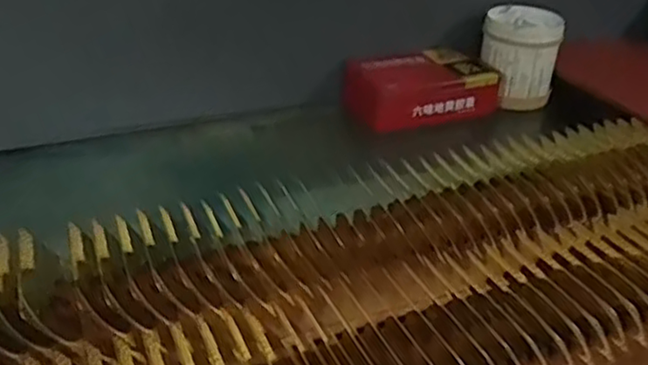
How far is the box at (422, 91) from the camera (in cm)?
82.0
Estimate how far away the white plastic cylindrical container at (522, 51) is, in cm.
85.1
